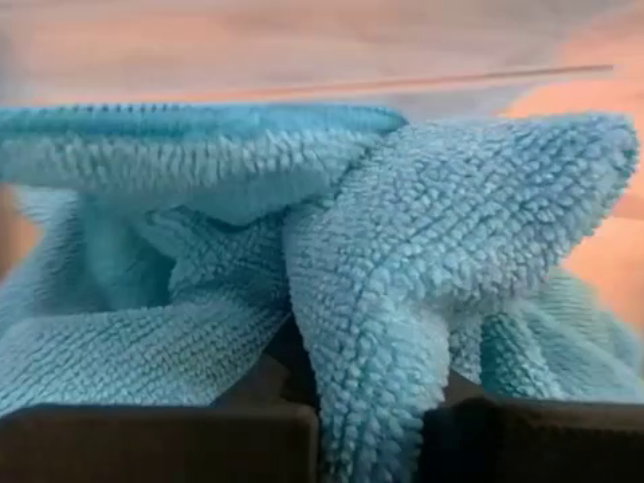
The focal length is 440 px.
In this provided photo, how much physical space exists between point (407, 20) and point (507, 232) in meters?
0.134

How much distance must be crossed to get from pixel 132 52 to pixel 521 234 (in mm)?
158

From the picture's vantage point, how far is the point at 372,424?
5.6cm

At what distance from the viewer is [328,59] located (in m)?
0.171

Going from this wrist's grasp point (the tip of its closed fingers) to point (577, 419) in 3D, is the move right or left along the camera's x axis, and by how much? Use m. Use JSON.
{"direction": "right", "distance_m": 0.019}

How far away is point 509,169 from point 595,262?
165 mm

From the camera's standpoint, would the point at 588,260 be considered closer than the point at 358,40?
No

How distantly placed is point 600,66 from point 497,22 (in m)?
0.048

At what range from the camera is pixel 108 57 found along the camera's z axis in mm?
162

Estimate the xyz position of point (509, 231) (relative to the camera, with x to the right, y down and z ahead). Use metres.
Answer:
(0.028, -0.001, 0.067)

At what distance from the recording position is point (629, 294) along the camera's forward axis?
21.0cm

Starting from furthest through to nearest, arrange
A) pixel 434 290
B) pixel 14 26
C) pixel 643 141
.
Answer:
pixel 643 141
pixel 14 26
pixel 434 290

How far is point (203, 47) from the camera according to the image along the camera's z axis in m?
0.165

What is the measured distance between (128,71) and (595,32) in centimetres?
18.6

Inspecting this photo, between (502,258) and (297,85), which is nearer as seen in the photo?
(502,258)

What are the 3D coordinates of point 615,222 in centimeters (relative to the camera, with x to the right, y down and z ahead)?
(13.0, -0.9, 20.0)

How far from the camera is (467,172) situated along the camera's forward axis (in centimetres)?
7.1

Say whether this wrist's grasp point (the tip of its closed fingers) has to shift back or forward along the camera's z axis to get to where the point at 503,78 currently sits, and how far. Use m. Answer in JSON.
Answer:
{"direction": "forward", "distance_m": 0.071}

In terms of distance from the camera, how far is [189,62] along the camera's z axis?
166 millimetres

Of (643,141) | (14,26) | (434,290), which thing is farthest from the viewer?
(643,141)

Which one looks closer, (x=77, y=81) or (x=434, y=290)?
(x=434, y=290)

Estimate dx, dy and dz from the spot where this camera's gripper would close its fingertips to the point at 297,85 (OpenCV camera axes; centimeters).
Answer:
(-1.3, -8.2, 6.2)

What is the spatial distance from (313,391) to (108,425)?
3.4 cm

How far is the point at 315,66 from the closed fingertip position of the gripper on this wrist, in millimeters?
108

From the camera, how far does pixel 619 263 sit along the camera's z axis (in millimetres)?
206

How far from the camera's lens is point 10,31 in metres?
0.156

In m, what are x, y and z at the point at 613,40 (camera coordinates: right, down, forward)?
(0.117, -0.081, 0.182)
